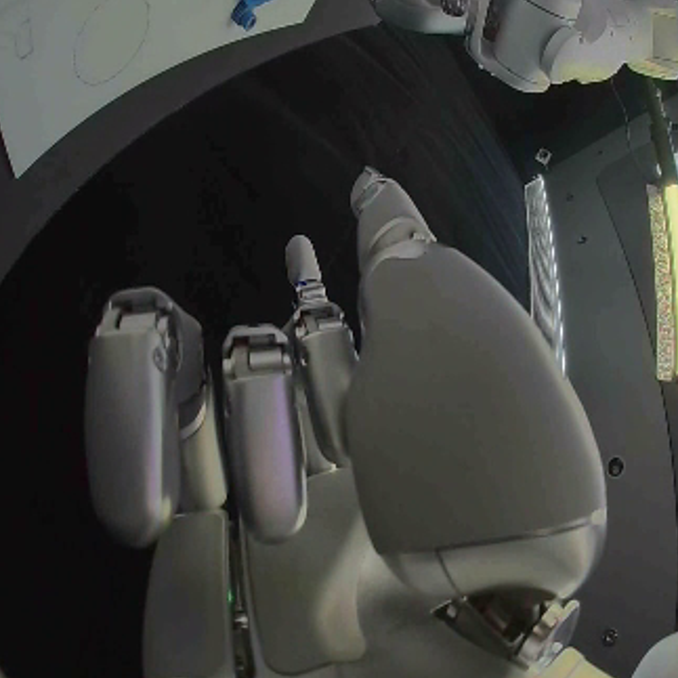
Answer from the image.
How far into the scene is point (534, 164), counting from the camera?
The depth is 221.3 centimeters.

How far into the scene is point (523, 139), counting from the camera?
The depth is 215.0 centimeters.

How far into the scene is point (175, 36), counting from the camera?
The depth is 16.4 centimeters.

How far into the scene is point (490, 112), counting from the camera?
The depth is 217.1 centimeters.

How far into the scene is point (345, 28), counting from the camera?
The depth is 45.2 centimeters.

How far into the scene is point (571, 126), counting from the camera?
The depth is 188.0 centimeters.

